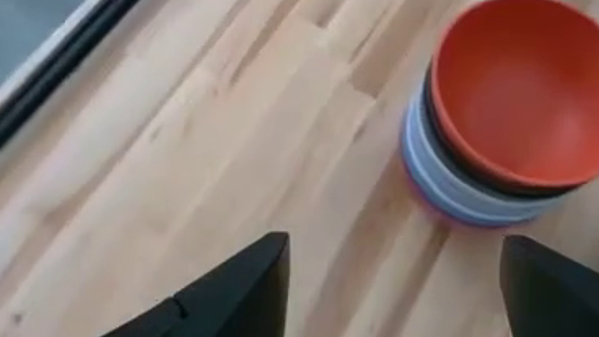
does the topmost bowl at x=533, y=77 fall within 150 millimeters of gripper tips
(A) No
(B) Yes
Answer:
A
